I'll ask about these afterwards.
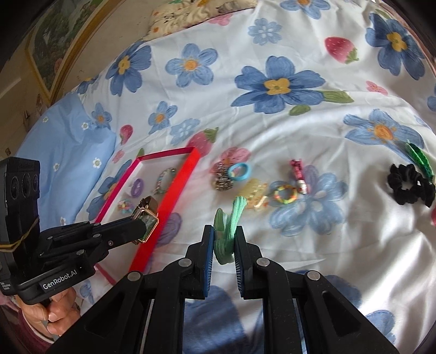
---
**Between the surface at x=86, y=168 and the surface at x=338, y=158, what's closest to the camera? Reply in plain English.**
The surface at x=338, y=158 is nearer.

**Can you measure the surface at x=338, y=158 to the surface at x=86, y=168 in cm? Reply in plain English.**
About 85.9 centimetres.

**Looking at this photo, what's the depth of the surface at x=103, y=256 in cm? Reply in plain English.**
I'd say 10.0 centimetres.

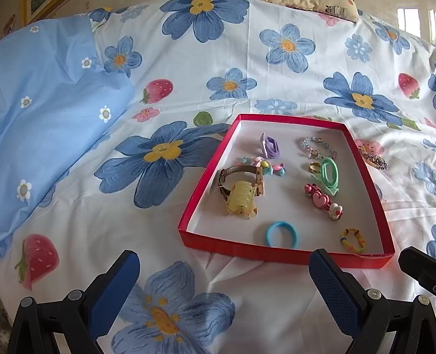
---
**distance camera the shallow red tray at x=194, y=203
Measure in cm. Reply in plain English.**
That's 22.4 centimetres.

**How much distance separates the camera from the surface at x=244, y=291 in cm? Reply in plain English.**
The surface at x=244, y=291 sits about 14.8 centimetres away.

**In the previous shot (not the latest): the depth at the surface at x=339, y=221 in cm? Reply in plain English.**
Estimated at 14.8 centimetres.

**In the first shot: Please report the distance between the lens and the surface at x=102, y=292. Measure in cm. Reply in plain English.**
Roughly 19.8 centimetres from the viewpoint.

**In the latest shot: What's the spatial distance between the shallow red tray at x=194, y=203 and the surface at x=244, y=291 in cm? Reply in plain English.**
They're about 11.0 centimetres apart.

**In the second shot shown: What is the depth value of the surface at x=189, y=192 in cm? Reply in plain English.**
It's 27.8 centimetres away.

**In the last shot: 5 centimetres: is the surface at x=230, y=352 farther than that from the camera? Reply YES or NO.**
YES

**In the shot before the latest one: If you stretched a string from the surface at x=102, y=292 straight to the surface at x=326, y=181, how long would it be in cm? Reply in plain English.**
39.9 centimetres or so.

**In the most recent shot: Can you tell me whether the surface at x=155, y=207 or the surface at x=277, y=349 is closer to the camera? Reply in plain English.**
The surface at x=277, y=349 is nearer the lens.

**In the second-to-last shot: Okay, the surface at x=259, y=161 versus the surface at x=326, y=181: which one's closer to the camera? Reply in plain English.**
The surface at x=326, y=181 is nearer the lens.

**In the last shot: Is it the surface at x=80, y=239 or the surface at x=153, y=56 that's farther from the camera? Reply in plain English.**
Farther: the surface at x=153, y=56

